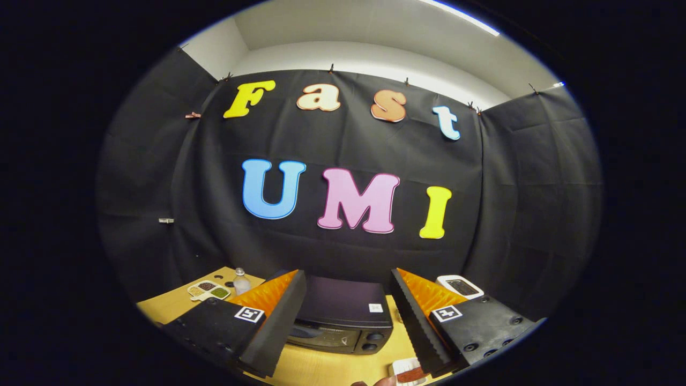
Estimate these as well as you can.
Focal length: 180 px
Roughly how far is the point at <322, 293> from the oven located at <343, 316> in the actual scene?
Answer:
roughly 4.2 inches
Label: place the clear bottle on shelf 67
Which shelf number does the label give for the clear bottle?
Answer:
The label says the clear bottle goes on shelf 67.
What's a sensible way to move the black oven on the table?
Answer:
Unplugged and cool, with both hands underneath.
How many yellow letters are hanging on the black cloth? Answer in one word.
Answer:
Two
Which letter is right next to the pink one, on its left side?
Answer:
The blue letter U is just to the left of the pink letter M.
